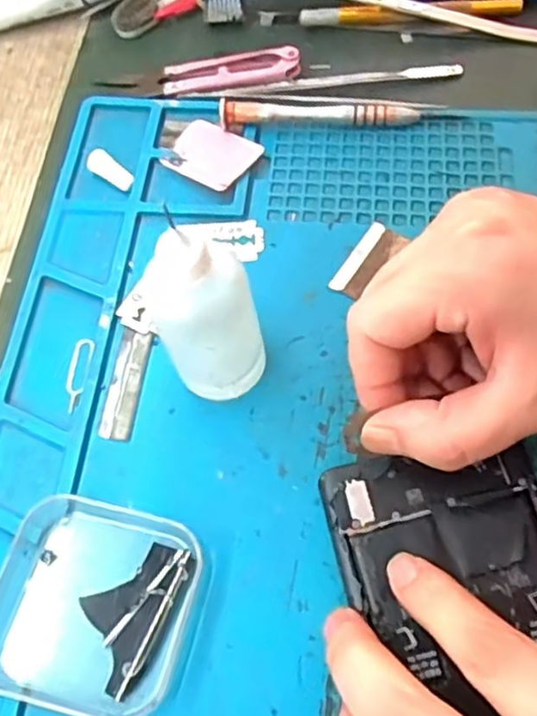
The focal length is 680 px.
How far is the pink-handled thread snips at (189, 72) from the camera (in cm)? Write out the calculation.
Edges: (95, 84), (299, 51)
Real size ≈ 10.4 cm
Size in the image = √((299 - 95)² + (84 - 51)²) = 207 px
Depth = focal length × real size / size in the image = 680 × 10.4 / 207 = 34.2 cm
